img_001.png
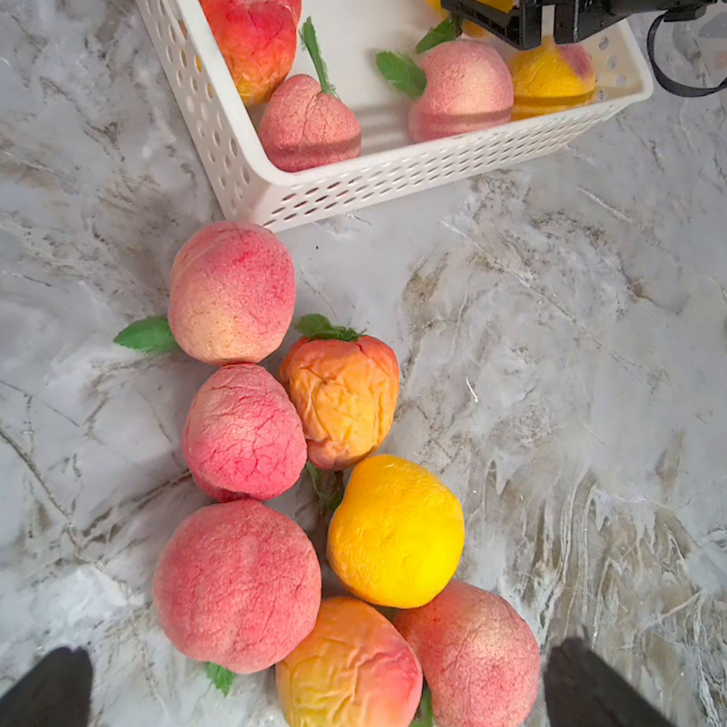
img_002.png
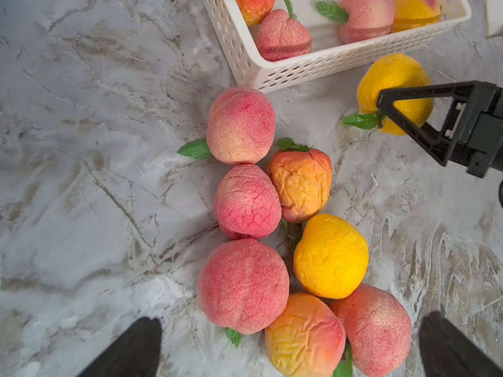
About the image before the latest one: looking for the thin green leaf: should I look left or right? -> Left.
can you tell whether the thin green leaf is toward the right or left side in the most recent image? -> Right.
